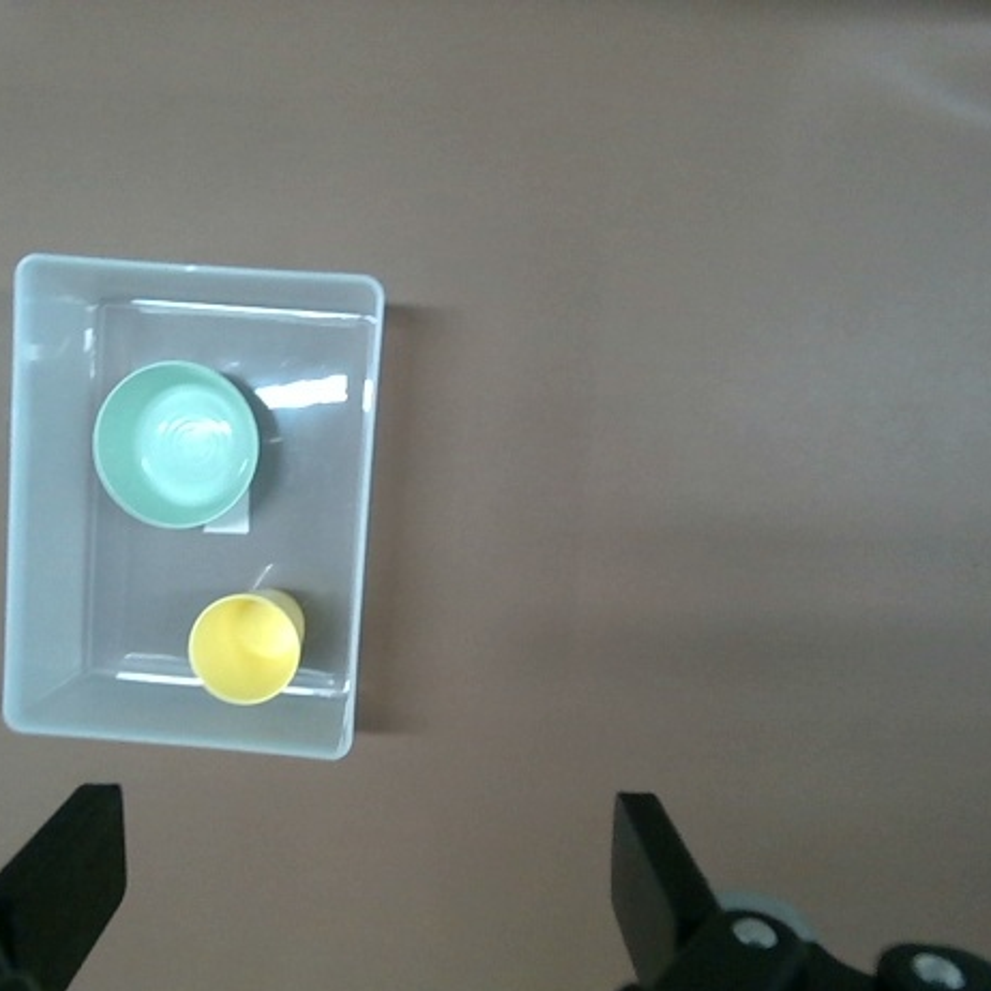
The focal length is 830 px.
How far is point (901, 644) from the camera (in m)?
0.64
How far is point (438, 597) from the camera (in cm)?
65.0
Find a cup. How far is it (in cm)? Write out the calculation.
Pixel: (243, 651)
Edge pixels: (189, 649), (301, 649)
Size in the image = 301 - 189 = 112 px
Real size ≈ 7.6 cm
Distance = focal length × real size / size in the image = 830 × 7.6 / 112 = 56.3 cm
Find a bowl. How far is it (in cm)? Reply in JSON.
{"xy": [176, 447], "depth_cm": 64.6}
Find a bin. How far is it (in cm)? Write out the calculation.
Pixel: (54, 623)
Edge pixels: (171, 742), (202, 267)
Size in the image = √((202 - 171)² + (742 - 267)²) = 476 px
Real size ≈ 32.2 cm
Distance = focal length × real size / size in the image = 830 × 32.2 / 476 = 56.1 cm
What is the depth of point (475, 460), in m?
0.64
